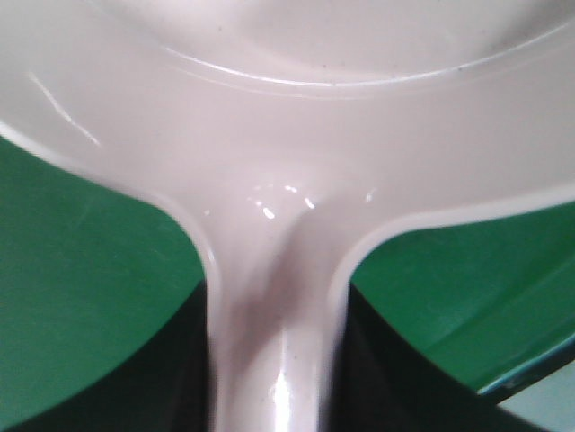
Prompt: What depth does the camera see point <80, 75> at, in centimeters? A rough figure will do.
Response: 11

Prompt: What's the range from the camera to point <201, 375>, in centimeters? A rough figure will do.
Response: 7

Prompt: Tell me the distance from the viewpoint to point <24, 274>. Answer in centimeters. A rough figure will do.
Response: 24

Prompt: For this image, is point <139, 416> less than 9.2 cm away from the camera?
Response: Yes

